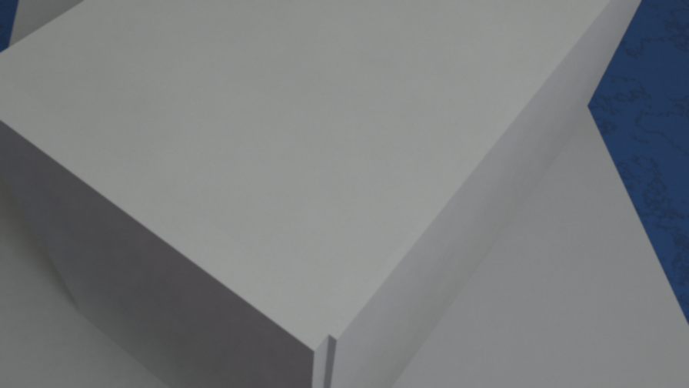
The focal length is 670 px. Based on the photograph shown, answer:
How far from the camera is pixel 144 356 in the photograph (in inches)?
17.34

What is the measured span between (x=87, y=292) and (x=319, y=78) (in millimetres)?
216

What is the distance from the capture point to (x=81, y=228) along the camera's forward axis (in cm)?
32.0

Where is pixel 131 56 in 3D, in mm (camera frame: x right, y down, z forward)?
(-98, -63, 311)

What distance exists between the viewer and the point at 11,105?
28.9cm

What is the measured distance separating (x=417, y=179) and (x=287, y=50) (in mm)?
94

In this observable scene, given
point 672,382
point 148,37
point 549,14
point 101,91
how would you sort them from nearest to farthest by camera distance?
point 101,91, point 148,37, point 549,14, point 672,382

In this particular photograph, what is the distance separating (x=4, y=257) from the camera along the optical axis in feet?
1.675

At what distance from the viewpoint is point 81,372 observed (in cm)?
46.3

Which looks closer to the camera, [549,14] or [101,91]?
[101,91]

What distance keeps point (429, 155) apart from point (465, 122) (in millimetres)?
27

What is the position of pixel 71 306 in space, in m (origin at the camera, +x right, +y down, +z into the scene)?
(-0.199, 0.081, 0.491)

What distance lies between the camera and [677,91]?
174.7 centimetres

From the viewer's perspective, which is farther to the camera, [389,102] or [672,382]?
[672,382]

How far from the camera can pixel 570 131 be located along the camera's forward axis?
1.888 feet

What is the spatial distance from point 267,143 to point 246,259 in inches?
2.25

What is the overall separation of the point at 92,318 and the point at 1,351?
6.7cm

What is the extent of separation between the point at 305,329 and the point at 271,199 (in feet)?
0.190

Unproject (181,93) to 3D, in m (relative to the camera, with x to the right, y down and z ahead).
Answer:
(-0.072, -0.045, 0.300)

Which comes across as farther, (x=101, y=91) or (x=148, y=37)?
(x=148, y=37)

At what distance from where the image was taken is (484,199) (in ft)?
1.171

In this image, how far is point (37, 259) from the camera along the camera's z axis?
51.1 centimetres

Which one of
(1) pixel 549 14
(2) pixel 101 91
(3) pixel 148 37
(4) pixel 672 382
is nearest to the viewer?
(2) pixel 101 91
